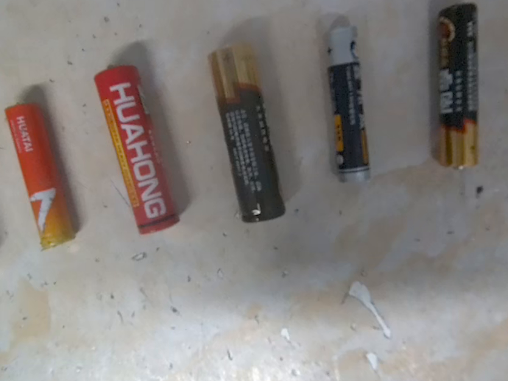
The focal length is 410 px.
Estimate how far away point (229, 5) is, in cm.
12.8
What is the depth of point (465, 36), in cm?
11.7
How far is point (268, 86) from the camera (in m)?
0.130
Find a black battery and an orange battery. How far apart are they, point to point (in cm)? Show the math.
Black battery: pixel (234, 61), depth ≈ 11.8 cm
Orange battery: pixel (27, 122), depth ≈ 12.7 cm
Offset across the image ≈ 6.6 cm
Depth offset = 12.7 - 11.8 = 0.9 cm
Total distance = √(offset across the image² + depth offset²) = √(6.6² + 0.9²) = 6.7 cm
